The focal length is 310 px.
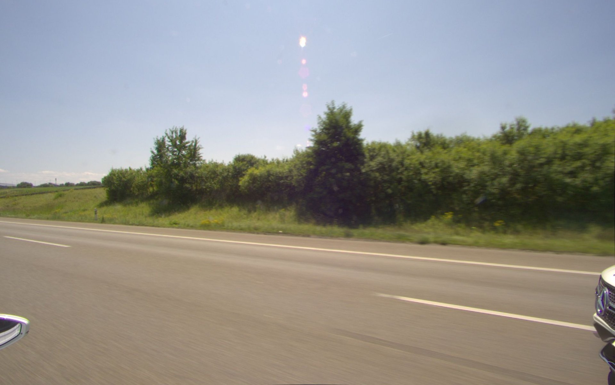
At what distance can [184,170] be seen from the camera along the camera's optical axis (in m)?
31.5

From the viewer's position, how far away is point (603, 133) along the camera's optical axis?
59.3ft

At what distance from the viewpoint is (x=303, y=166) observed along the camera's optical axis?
76.6ft

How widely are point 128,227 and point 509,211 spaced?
21.3 m

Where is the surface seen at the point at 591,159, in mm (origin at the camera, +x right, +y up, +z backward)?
(13463, 1787, -14954)

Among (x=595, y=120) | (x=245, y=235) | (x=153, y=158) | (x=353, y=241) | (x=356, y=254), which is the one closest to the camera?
(x=356, y=254)

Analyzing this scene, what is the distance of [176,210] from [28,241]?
1831cm

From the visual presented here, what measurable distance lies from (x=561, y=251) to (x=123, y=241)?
15.2 metres

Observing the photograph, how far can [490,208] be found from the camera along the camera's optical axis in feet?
59.7

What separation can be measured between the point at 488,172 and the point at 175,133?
29807 mm

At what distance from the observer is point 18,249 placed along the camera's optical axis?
9.91 meters

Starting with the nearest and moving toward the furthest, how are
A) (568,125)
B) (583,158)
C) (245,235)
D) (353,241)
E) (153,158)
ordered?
(353,241), (245,235), (583,158), (568,125), (153,158)

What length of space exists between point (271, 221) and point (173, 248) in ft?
31.6

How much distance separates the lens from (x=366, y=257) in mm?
8629

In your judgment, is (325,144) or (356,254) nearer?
(356,254)

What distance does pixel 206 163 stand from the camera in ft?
103

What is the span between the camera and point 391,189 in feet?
63.4

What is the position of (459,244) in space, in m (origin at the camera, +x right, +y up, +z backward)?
(5.51, -1.61, -11.43)

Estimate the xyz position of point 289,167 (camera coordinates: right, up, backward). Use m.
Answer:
(-1.55, 2.44, -26.21)

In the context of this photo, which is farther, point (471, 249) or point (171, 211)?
point (171, 211)

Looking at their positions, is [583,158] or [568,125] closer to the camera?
[583,158]

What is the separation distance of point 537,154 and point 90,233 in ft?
73.2

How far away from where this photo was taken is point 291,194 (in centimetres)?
2809
